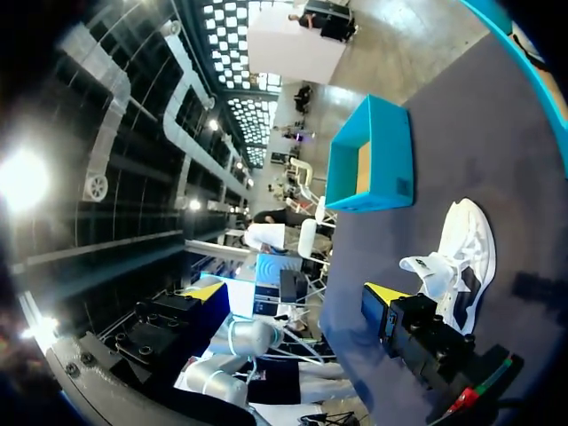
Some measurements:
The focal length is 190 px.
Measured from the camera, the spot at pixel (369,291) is 98mm away.
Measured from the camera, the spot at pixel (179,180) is 5374mm away.
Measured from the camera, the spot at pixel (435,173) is 335mm away.
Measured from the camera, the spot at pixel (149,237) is 4327mm away.
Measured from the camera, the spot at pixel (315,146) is 5050mm away.
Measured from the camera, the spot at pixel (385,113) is 411mm away.
